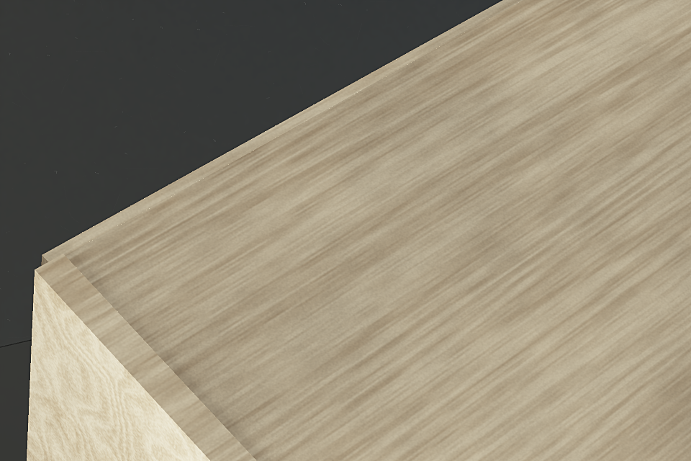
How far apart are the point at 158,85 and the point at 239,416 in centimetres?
172.9

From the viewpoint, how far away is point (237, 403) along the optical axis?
1.620ft

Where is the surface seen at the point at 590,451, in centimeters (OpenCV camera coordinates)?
(7.0, 6.3, 50.3)

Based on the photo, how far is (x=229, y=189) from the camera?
0.543m

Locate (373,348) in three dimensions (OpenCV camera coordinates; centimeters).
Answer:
(0.8, 3.4, 51.3)

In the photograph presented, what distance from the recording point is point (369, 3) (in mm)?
2349

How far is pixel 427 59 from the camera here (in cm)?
59.3

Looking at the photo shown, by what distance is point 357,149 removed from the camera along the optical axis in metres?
0.562

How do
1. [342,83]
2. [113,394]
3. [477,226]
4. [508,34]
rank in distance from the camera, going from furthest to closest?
[342,83] > [508,34] > [477,226] > [113,394]

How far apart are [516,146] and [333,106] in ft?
0.201

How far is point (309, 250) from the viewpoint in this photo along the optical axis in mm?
533

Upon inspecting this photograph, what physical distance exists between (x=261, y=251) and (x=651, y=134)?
0.478 feet

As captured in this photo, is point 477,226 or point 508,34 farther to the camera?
point 508,34

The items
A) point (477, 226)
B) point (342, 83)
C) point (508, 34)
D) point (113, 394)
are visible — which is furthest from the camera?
point (342, 83)

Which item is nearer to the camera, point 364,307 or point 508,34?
point 364,307

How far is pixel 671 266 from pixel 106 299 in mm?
178

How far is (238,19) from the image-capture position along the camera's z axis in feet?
7.512

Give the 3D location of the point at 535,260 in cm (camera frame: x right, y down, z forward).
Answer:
(5.9, 0.9, 54.5)

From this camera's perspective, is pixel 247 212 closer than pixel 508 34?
Yes

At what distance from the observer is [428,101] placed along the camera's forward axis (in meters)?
0.581

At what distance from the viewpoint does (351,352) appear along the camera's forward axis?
1.677 feet

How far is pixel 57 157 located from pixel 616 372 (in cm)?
163.1
